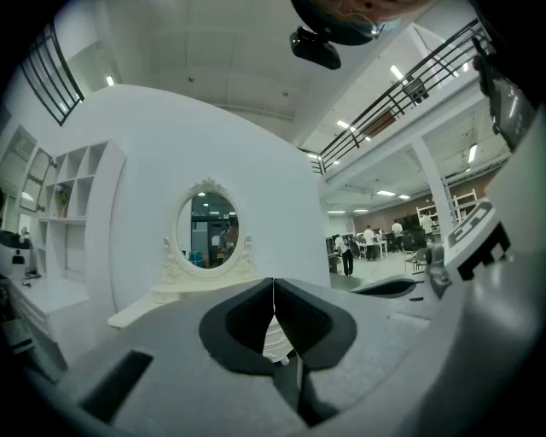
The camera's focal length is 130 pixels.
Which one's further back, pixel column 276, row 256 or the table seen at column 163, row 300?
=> Pixel column 276, row 256.
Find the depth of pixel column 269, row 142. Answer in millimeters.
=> 1285 mm.
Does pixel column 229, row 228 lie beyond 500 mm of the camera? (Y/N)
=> Y.
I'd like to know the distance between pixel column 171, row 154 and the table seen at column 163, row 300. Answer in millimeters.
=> 1138 mm.
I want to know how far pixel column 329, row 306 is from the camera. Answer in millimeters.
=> 59 mm.
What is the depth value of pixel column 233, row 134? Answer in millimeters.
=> 1147 mm.
